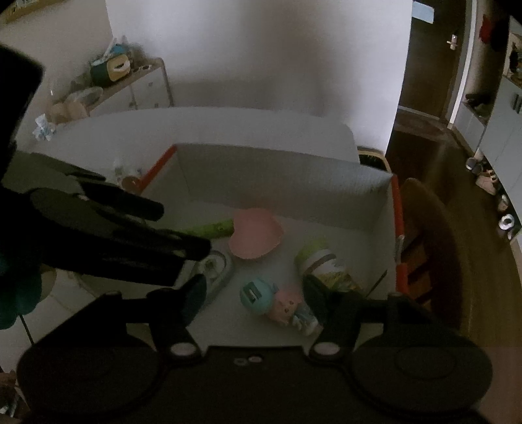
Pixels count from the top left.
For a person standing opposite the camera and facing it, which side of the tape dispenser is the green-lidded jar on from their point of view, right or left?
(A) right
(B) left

B

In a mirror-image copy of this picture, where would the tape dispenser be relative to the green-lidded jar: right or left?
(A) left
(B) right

B

